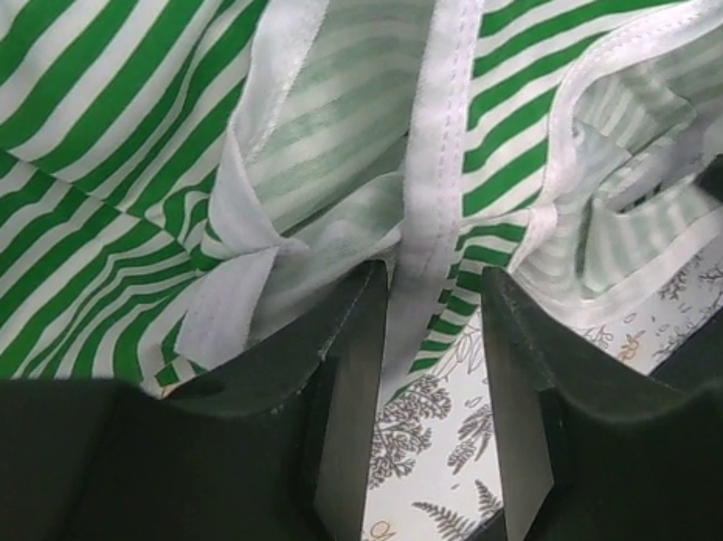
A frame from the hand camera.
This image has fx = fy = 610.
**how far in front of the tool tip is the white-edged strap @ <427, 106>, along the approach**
About 0.7 centimeters.

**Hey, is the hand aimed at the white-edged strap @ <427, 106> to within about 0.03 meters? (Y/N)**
N.

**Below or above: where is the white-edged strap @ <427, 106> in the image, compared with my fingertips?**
Above.

